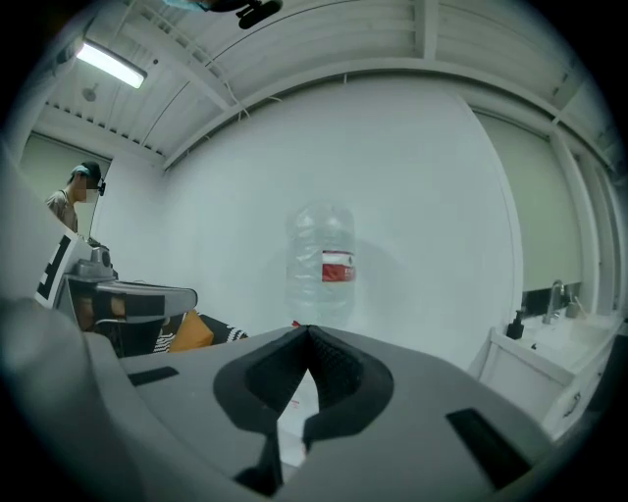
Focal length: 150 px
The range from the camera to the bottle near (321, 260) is 46.6cm.
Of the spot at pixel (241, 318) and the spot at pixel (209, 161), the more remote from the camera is the spot at pixel (209, 161).
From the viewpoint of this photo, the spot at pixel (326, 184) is 78.7cm away.
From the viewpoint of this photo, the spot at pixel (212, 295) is 101.0cm away.
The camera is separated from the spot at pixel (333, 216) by 48.9cm.
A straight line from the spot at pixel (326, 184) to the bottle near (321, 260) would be 51.8cm long.
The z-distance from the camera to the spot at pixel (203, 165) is 134.1cm.
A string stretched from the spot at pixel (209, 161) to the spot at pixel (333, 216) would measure 172.2cm.
